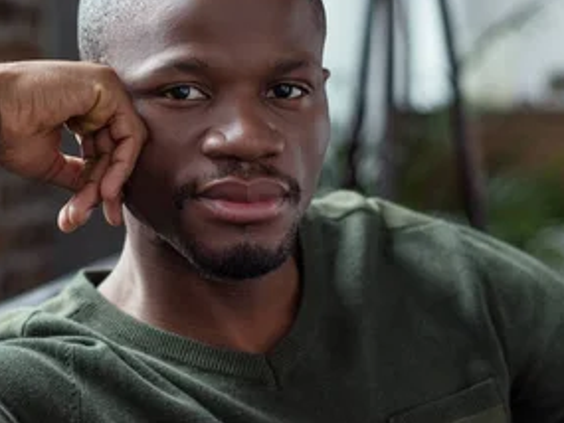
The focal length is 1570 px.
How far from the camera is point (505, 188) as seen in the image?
133 inches

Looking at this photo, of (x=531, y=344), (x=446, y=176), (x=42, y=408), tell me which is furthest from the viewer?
(x=446, y=176)

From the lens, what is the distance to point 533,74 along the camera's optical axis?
816 centimetres

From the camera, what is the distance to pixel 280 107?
119 centimetres

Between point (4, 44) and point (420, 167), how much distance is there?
0.91m

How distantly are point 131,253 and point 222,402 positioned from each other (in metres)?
0.16

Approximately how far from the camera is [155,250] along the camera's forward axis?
4.20ft

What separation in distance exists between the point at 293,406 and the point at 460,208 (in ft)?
6.98

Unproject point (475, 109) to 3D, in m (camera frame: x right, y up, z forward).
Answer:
(0.43, 0.23, 3.51)

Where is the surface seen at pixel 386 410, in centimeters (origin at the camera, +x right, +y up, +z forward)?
(9, -16, 129)

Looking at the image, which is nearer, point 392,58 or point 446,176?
point 392,58

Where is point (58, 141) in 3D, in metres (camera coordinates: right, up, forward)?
(-0.17, 0.05, 1.22)

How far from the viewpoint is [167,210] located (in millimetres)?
1212

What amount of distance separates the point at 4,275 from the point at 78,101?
81.0 inches

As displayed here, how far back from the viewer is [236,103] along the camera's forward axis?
1170 millimetres

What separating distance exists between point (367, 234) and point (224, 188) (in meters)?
0.28

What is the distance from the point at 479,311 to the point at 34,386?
16.4 inches

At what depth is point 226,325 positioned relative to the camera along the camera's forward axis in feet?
4.24

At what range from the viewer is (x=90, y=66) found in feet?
3.93

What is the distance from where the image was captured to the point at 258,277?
125 centimetres

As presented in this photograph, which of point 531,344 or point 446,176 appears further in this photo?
point 446,176

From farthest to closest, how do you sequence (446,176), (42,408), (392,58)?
(446,176) > (392,58) > (42,408)

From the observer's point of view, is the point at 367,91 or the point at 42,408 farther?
the point at 367,91
